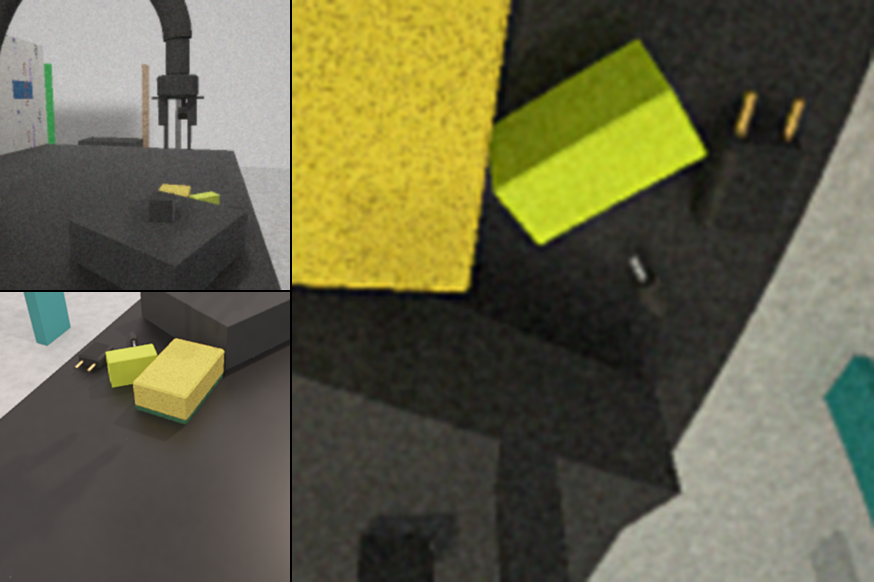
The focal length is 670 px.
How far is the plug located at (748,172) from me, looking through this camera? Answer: roughly 8.9 inches
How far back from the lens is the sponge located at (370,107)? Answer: roughly 6.3 inches
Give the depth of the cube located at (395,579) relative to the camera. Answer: roughly 10.4 inches
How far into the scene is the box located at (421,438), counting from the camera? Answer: roughly 8.9 inches
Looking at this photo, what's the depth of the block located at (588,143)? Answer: roughly 7.3 inches
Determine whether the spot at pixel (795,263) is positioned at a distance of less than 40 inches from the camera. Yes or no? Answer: no
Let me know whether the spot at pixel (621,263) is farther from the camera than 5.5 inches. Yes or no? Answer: yes
